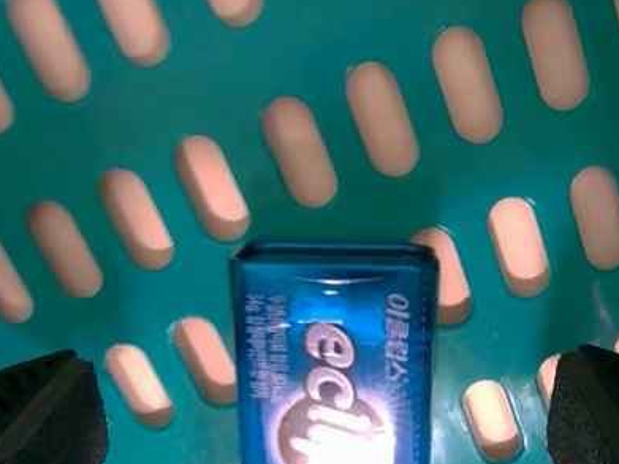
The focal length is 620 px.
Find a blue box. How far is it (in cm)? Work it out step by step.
Location: (334, 319)
Edge pixels: (239, 425), (429, 425)
Span in the image = 429 - 239 = 190 px
Real span ≈ 3.8 cm
Depth = focal length × real span / span in the image = 620 × 3.8 / 190 = 12.4 cm
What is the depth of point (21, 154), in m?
0.126
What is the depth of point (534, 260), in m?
0.134
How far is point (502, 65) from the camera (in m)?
0.121
